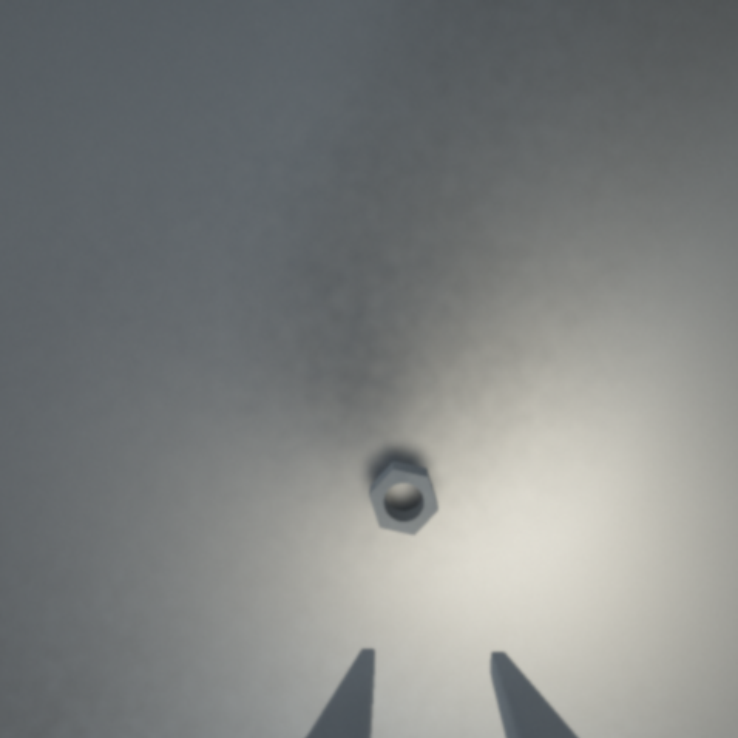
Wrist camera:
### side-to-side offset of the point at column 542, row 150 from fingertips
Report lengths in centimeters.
3.6 cm right to line up with the point at column 542, row 150.

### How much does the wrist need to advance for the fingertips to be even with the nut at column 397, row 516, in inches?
Around 2.4 in to go.

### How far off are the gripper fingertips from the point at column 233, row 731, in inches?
About 4.6 in straight-line.

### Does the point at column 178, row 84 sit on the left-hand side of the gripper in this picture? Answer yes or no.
Yes.

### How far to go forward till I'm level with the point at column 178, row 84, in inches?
2.6 in forward.

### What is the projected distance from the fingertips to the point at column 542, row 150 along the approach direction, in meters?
Estimated 0.065 m.

